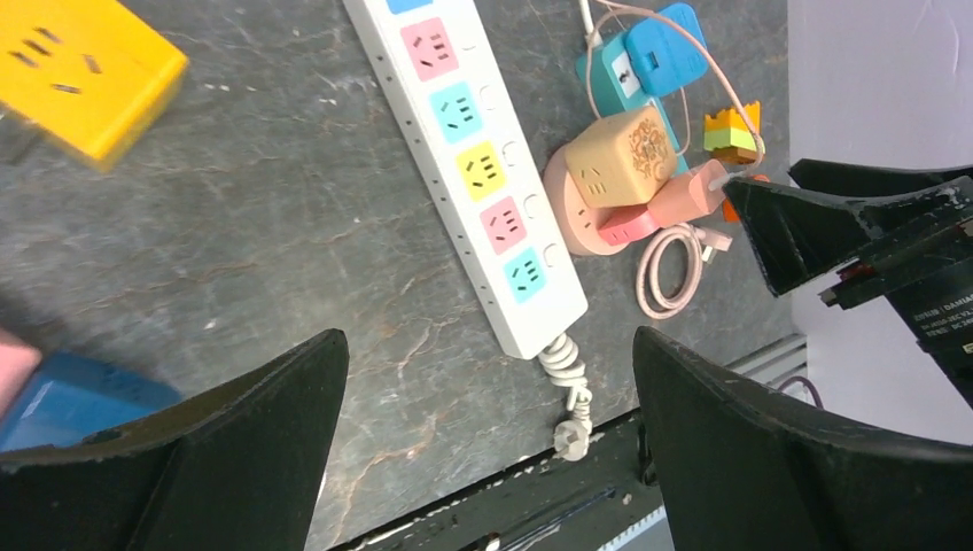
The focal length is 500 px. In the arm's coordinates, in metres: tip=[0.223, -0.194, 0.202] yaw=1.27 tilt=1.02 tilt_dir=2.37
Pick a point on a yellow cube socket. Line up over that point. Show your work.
Yellow cube socket: at (80, 68)
Spot straight below the gripper: (303, 302)
Error right in the picture ~ -0.100 m
Error up in the picture ~ 0.100 m
Picture right, in the arm's axes = (cos(yaw), sin(yaw)) = (cos(1.27), sin(1.27)) = (0.296, 0.955)
Picture up, in the arm's axes = (-sin(yaw), cos(yaw)) = (-0.955, 0.296)
Move = error right * picture right + error up * picture up = -0.100 * (0.296, 0.955) + 0.100 * (-0.955, 0.296) = (-0.125, -0.066) m
New position = tip + move = (0.223, -0.194) + (-0.125, -0.066) = (0.098, -0.260) m
Distance to move = sqrt((-0.125)**2 + (-0.066)**2) = 0.141 m
Lined up before the move (within 0.02 m)? 0.141 >= 0.02, so no
